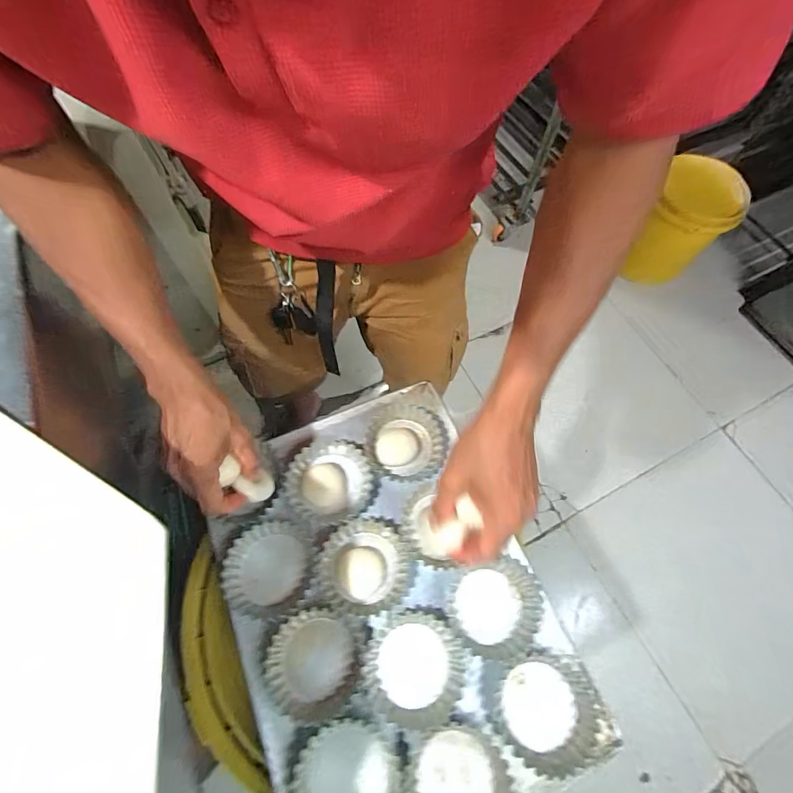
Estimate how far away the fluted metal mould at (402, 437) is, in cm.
51.5
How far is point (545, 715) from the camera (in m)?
0.394
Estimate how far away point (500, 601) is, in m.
0.433
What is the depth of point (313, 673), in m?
0.398
